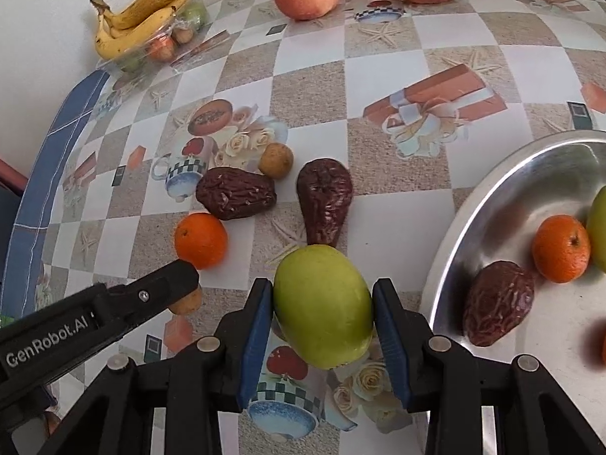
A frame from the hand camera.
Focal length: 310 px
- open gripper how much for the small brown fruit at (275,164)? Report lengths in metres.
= 0.021
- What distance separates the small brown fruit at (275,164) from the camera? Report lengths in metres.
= 0.202
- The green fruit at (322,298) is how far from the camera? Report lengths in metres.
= 0.108
